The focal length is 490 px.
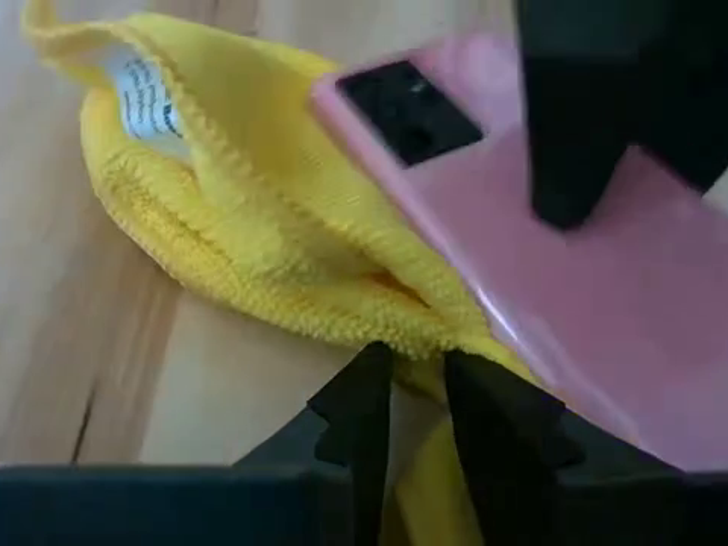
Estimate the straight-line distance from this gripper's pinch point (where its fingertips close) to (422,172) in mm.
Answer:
44

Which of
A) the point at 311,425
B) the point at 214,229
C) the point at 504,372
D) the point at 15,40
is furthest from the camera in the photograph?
the point at 15,40

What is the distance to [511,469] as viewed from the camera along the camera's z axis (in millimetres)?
68

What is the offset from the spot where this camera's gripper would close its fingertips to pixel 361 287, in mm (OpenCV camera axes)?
(-13, -17, 1)

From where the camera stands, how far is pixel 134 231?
11.9 centimetres

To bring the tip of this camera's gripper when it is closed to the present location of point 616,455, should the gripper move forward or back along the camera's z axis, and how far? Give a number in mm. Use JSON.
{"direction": "back", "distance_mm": 50}

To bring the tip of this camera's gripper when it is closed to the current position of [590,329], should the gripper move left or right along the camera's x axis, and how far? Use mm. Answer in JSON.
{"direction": "right", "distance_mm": 33}

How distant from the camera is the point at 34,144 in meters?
0.137

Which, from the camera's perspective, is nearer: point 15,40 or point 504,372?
point 504,372

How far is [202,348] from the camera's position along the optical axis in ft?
0.372

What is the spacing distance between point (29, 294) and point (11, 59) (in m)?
0.091

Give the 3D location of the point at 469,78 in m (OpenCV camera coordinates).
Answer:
(0.028, -0.051, 0.128)

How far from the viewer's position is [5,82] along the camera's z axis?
0.148 meters

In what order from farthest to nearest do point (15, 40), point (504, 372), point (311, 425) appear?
point (15, 40)
point (504, 372)
point (311, 425)

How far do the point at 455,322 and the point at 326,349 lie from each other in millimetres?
35

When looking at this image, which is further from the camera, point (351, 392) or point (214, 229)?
point (214, 229)

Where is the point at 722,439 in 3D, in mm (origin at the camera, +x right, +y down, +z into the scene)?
(67, 31, 89)

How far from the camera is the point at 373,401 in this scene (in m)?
0.079

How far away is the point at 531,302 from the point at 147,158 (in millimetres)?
94

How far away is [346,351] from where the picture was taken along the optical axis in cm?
12.1

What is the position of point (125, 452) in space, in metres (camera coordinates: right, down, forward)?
(-0.047, 0.035, 0.096)

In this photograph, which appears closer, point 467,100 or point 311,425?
point 311,425

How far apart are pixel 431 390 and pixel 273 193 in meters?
0.056

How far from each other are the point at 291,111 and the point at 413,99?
0.031 meters

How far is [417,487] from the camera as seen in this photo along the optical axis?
100 mm

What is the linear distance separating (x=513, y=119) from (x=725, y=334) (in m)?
0.068

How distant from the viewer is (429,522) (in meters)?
0.097
